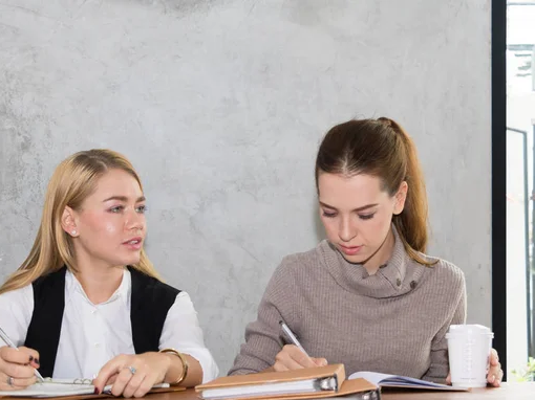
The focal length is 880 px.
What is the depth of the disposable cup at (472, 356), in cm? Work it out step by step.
Edge pixels: (469, 324), (469, 387)
True size: about 12.9 cm
Apparent size = 387 - 324 = 63 px
Depth = focal length * true size / apparent size = 880 * 12.9 / 63 = 180.2 cm
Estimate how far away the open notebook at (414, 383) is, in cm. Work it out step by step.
Edge pixels: (349, 375), (466, 390)
True size: about 22.1 cm
Apparent size = sqrt((466 - 349)^2 + (390 - 375)^2) = 118 px
Depth = focal length * true size / apparent size = 880 * 22.1 / 118 = 164.8 cm
